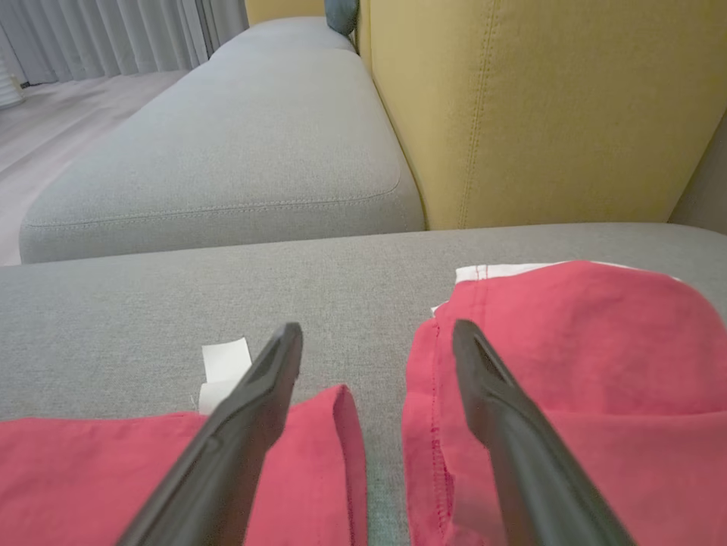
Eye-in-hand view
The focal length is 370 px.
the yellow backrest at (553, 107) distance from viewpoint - 376 mm
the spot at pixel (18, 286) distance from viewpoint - 307 mm
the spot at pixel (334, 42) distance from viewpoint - 1460 mm
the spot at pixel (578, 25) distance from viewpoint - 336 mm
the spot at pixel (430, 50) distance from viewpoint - 476 mm
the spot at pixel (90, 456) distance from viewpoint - 168 mm
